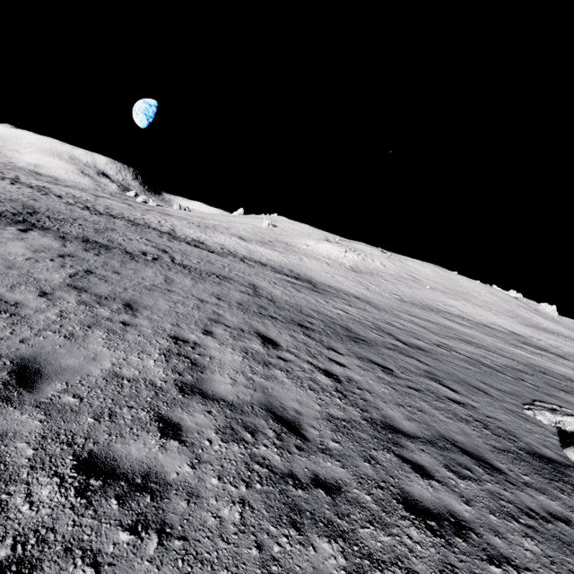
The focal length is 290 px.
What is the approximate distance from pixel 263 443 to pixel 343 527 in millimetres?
1516

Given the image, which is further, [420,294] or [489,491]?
[420,294]

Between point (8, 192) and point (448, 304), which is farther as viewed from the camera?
point (448, 304)

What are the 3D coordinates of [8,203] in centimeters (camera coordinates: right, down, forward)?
(-1910, -575, 1969)

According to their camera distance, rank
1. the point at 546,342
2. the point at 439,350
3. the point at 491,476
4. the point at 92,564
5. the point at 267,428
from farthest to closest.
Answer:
the point at 546,342
the point at 439,350
the point at 491,476
the point at 267,428
the point at 92,564

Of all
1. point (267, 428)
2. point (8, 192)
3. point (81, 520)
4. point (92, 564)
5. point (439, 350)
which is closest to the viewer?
point (92, 564)

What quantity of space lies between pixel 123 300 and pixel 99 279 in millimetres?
2055

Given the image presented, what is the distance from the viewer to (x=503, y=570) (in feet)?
11.1

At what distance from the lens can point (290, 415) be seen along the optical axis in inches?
212

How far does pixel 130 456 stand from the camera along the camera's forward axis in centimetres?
346

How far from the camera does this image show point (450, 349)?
659 inches

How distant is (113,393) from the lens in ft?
14.9

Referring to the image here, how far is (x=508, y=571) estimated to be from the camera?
3383mm

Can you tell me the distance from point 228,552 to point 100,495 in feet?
4.58

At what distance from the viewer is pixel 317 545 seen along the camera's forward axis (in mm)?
3031

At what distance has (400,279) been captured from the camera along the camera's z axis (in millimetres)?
49406

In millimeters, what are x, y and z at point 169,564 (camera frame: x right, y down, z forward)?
(-1020, 2401, 2482)

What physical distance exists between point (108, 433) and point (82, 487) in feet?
2.71

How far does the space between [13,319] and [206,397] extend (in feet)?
14.2

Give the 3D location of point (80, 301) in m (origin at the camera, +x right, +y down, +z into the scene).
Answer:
(-5.48, 0.39, 7.61)

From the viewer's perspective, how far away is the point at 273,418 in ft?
16.8

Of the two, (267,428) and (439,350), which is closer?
(267,428)

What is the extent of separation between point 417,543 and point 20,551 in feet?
13.0
